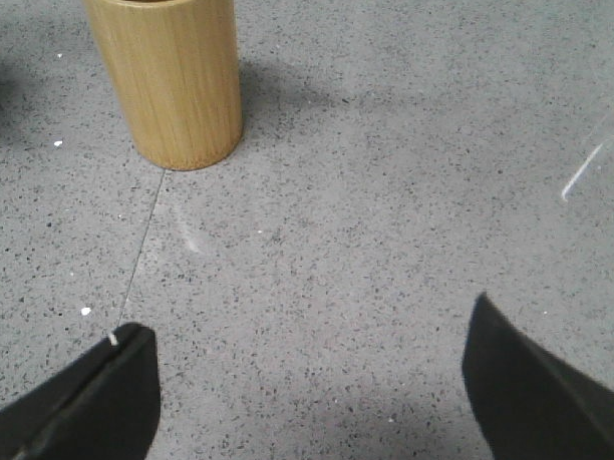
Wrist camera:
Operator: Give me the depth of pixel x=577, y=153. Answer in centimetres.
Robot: 36.9
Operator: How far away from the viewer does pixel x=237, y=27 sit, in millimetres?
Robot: 425
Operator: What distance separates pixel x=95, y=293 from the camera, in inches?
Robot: 11.7
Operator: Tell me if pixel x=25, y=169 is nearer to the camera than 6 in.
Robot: no
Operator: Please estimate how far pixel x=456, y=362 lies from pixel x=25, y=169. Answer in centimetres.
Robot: 30.7
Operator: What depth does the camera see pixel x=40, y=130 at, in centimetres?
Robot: 35.7
